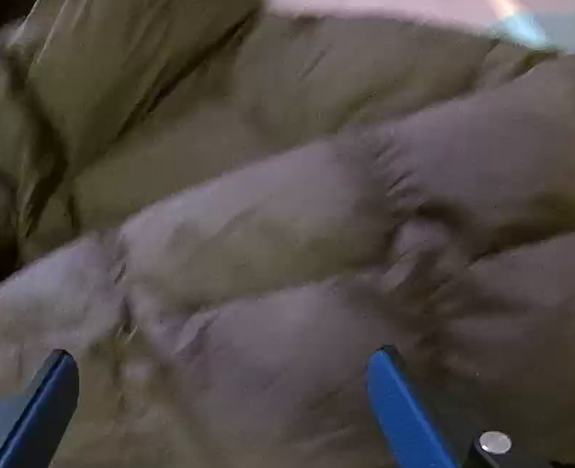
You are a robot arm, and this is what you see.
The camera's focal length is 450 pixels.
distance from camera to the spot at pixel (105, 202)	25.3 cm
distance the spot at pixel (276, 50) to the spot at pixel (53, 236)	17.9 cm
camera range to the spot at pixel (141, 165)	25.4 cm
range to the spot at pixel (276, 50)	25.4 cm
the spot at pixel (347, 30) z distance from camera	24.6 cm
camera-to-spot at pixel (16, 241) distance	24.5 cm
